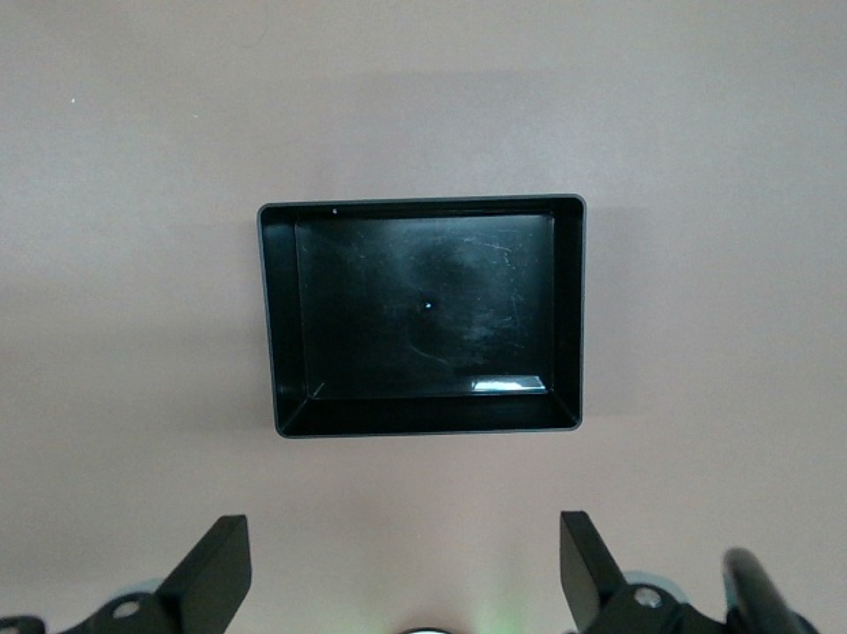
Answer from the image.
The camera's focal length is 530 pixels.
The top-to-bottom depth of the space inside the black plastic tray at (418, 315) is 0.092m.
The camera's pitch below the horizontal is 80 degrees.
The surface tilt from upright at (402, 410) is 2 degrees.
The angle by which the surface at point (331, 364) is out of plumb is 89 degrees.
